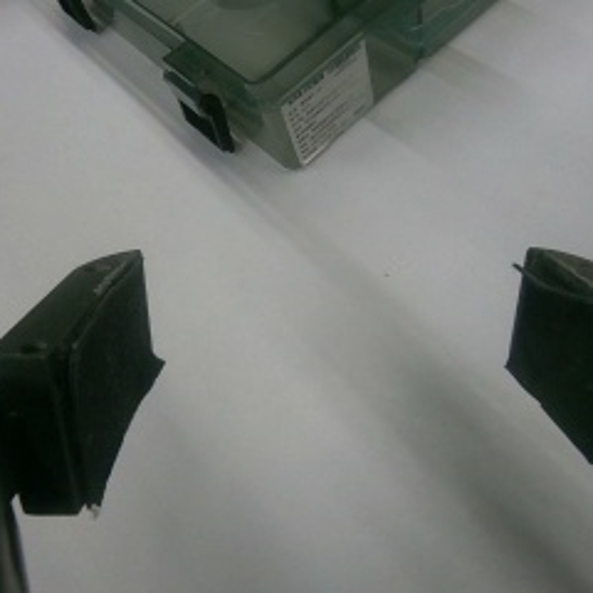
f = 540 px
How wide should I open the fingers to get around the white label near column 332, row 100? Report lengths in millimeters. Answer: Roughly 34 millimeters.
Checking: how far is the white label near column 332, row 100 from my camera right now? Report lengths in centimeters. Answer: The depth is 17.4 centimeters.
